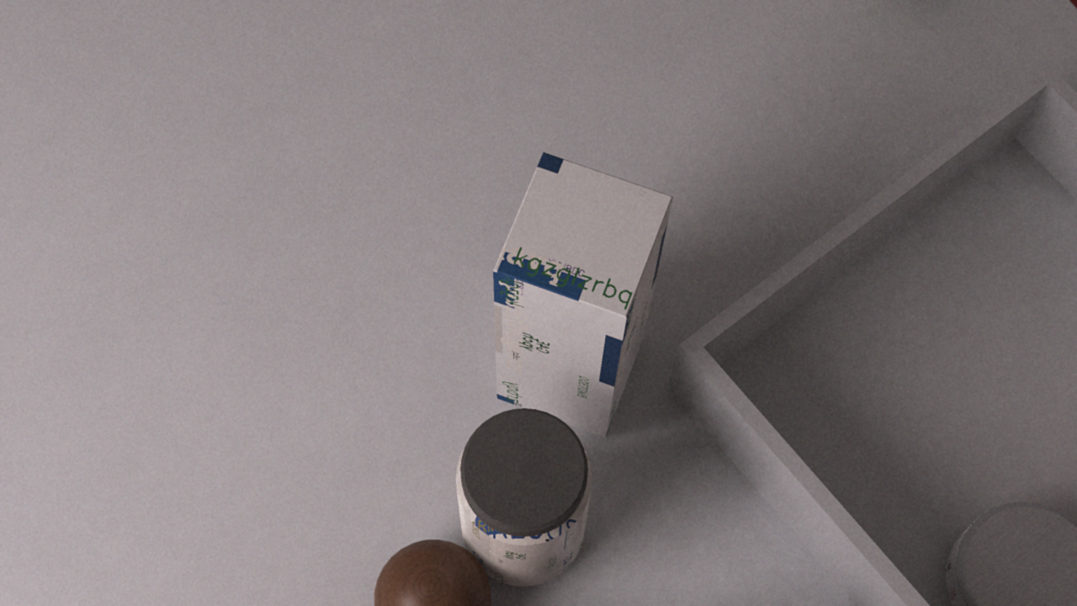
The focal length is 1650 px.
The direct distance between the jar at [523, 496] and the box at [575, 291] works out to 11.6 centimetres.
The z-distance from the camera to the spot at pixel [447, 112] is 108.9 centimetres.
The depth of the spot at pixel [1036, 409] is 101.5 centimetres.
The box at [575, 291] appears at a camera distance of 82.2 centimetres.
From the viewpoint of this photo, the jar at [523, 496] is 85.9 centimetres away.
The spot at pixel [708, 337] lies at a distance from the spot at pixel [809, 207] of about 16.1 centimetres.
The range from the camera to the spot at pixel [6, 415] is 100.7 centimetres.
